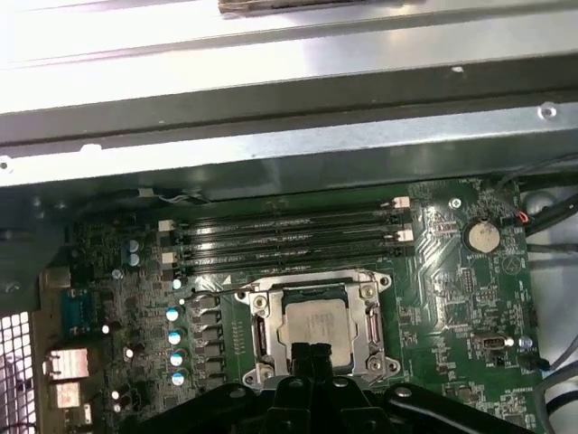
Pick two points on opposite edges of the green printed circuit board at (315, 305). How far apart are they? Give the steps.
Physical size ≈ 30.5 cm
Endpoints: (63, 305), (532, 305)
Size in the image = 532 - 63 = 469 px
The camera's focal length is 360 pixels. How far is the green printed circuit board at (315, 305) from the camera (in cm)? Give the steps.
Distance = focal length * physical size / size in the image = 360 * 30.5 / 469 = 23.4 cm
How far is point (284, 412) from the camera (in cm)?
9.4
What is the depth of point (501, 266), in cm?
23.4
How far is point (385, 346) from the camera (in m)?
0.23
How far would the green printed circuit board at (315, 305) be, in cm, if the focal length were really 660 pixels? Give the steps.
Distance = focal length * physical size / size in the image = 660 * 30.5 / 469 = 42.9 cm
